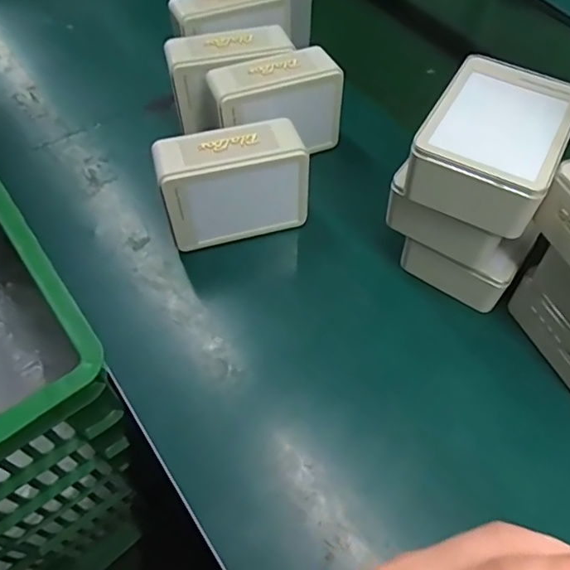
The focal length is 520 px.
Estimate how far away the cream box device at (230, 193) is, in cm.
51.6
